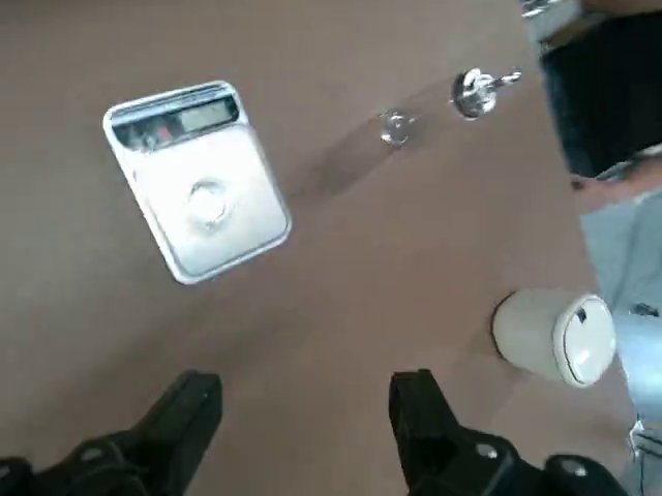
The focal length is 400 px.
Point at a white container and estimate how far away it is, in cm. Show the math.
Location: (554, 333)
Endpoints: (542, 375), (567, 292)
Size in the image = √((567 − 542)² + (375 − 292)²) = 87 px
True size ≈ 13.9 cm
Depth = focal length × true size / size in the image = 400 × 13.9 / 87 = 63.9 cm
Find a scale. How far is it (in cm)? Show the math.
Location: (187, 149)
Endpoints: (162, 93), (238, 263)
Size in the image = √((238 − 162)² + (263 − 93)²) = 186 px
True size ≈ 20.5 cm
Depth = focal length × true size / size in the image = 400 × 20.5 / 186 = 44.1 cm
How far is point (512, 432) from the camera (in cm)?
73.2
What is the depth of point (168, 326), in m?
0.458
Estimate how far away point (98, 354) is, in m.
0.427
